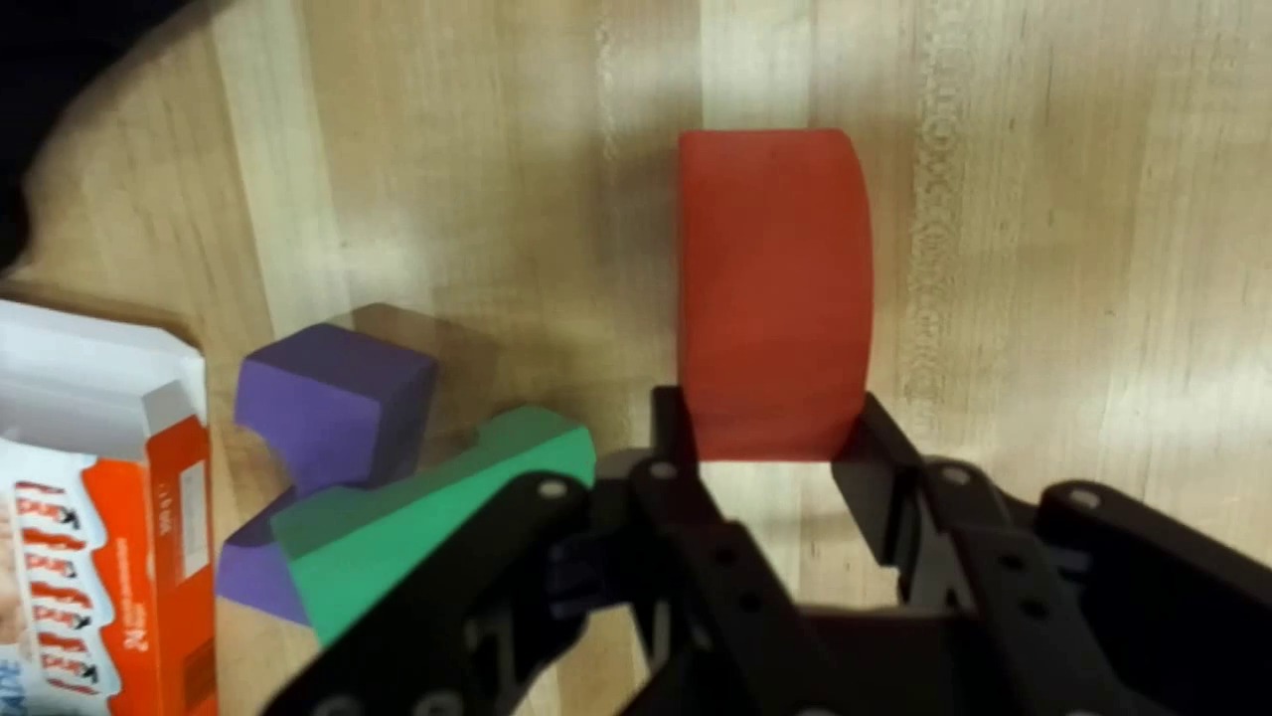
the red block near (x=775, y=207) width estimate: 4 centimeters
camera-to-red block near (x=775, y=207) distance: 15 centimeters
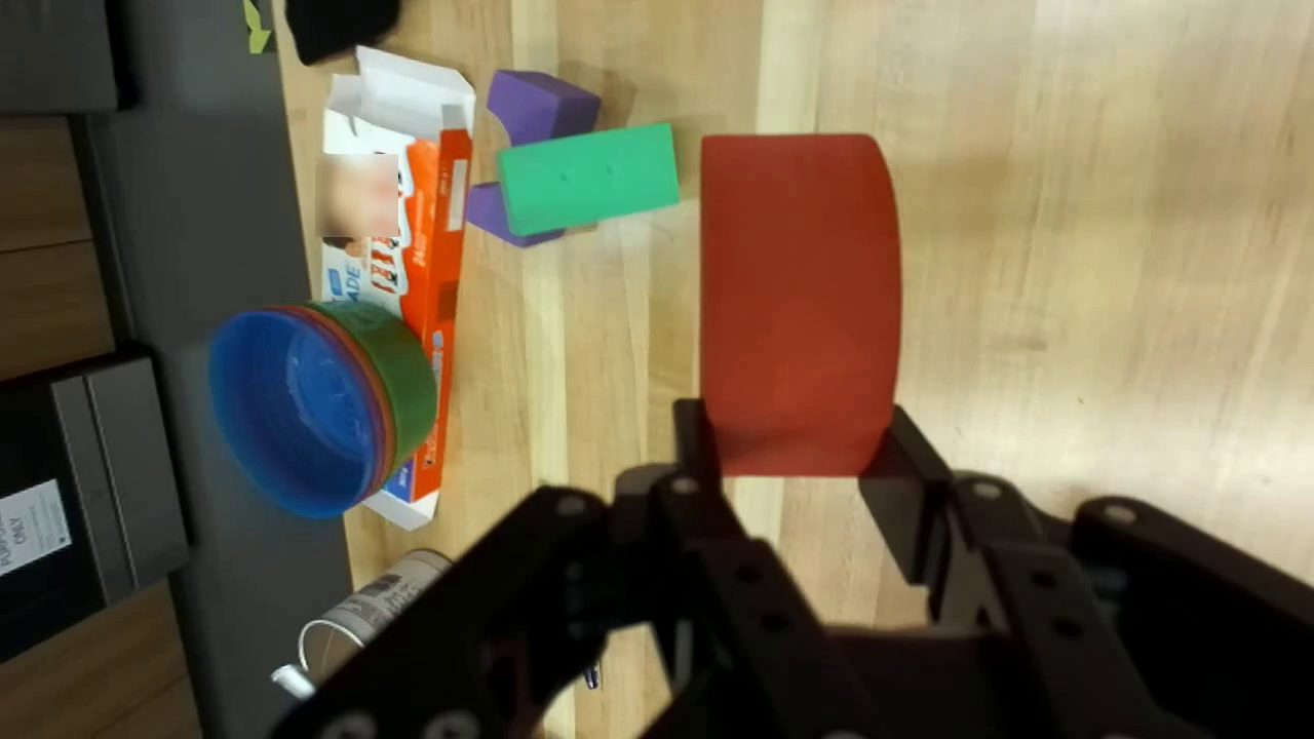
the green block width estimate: 4 centimeters
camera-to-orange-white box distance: 42 centimeters
